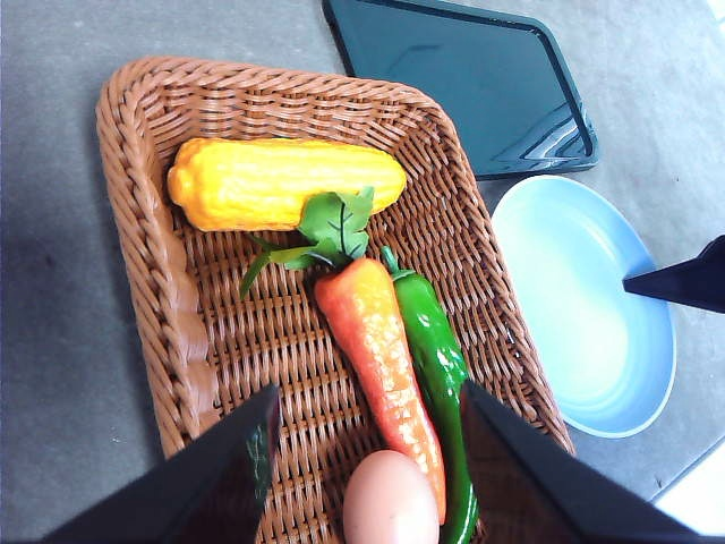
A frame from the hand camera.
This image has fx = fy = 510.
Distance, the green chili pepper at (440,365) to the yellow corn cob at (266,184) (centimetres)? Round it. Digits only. 13
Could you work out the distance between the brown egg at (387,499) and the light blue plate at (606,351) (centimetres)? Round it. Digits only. 27
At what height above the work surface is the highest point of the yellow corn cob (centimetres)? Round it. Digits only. 6
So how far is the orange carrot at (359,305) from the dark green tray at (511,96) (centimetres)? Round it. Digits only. 30
